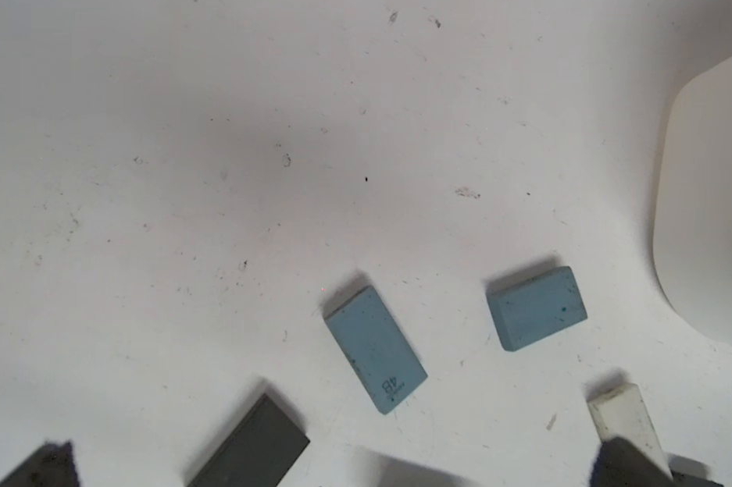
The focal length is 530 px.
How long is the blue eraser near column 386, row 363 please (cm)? I'd say 4.5 centimeters.
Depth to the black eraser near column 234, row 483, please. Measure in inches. 7.9 inches or so.
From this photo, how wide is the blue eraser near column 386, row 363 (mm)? Roughly 25 millimeters.
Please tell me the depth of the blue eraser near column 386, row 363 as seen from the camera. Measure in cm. It's 22.4 centimeters away.
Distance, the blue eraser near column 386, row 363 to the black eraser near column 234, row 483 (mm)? The distance is about 74 millimeters.
